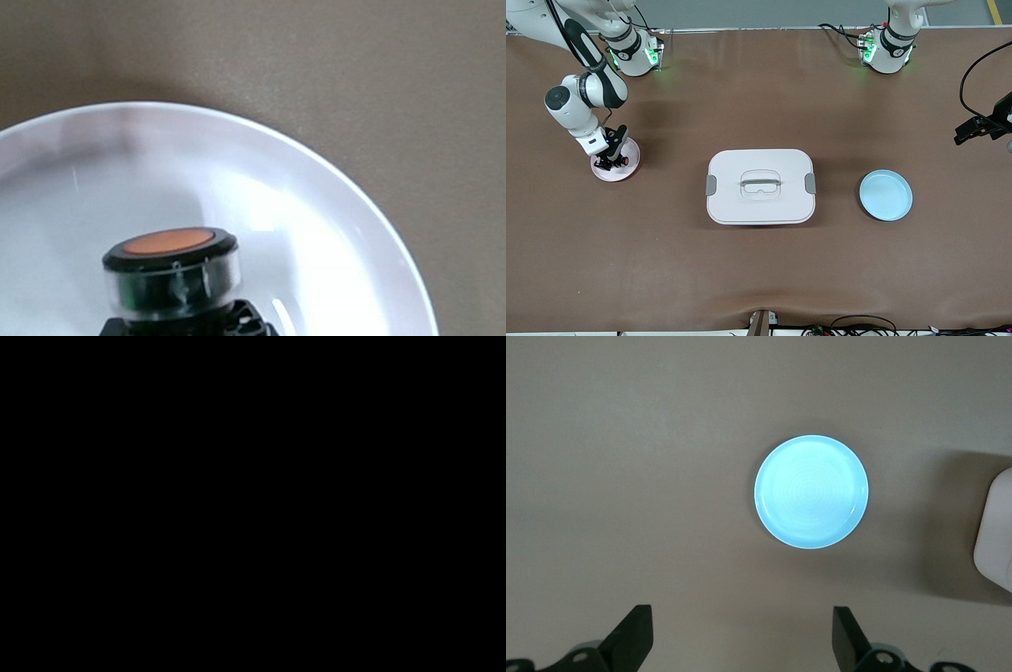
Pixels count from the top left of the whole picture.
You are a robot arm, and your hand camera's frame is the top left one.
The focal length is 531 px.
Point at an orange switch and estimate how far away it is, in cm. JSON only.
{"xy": [171, 274], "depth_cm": 12.7}
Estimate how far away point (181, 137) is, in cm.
15.7
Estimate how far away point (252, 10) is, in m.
0.17
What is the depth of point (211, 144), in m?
0.16
